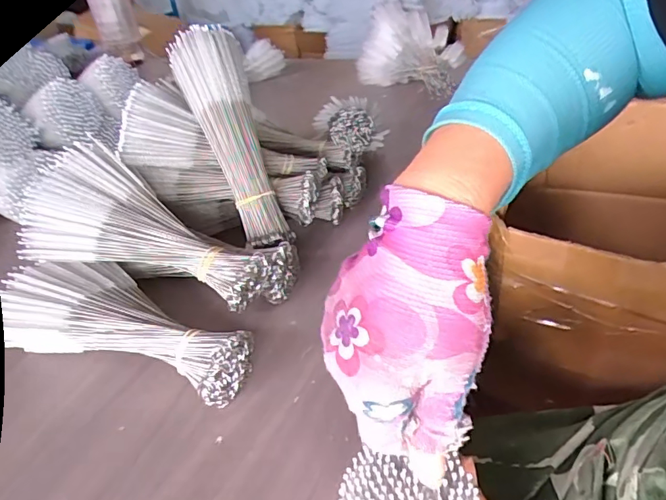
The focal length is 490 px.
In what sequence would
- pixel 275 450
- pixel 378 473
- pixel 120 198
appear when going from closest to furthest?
pixel 378 473
pixel 275 450
pixel 120 198

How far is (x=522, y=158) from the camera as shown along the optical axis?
0.762ft

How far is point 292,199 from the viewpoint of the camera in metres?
0.491

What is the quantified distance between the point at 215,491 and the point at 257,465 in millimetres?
29

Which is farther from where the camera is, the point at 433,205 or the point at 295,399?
the point at 295,399

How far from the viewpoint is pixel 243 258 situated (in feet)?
1.327

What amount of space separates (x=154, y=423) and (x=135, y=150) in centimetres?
25.5

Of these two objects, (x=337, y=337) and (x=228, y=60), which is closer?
(x=337, y=337)

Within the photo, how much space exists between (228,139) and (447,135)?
28.5 cm

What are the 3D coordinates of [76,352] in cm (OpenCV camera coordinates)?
(-20.6, 8.3, 39.5)

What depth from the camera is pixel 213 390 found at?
33.6 cm

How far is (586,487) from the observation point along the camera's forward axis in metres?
0.293

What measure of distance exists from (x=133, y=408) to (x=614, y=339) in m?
0.447

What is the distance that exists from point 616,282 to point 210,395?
14.61 inches

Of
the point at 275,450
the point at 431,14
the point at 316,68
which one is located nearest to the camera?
the point at 275,450

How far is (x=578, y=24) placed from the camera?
25.1 cm

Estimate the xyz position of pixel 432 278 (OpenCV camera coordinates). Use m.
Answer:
(0.042, 0.012, 0.208)

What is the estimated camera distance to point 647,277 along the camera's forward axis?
0.431 metres

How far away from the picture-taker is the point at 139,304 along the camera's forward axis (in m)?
0.397

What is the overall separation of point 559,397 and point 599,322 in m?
0.134

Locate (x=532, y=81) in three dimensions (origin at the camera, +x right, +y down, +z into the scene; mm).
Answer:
(98, -82, 241)

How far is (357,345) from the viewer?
0.222 metres

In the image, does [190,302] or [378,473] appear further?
[190,302]
